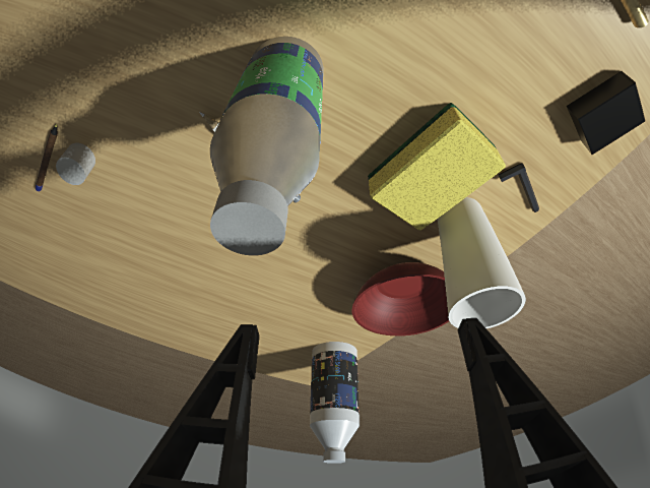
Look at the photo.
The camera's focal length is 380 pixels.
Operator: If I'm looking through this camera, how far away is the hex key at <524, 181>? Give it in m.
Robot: around 0.31 m
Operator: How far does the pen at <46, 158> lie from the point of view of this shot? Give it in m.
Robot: around 0.29 m
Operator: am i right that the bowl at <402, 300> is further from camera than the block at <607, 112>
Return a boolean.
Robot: true
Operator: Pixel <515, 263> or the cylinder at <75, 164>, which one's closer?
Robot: the cylinder at <75, 164>
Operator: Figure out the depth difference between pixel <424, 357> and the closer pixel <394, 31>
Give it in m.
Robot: around 1.96 m
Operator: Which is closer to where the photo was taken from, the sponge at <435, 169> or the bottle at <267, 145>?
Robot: the bottle
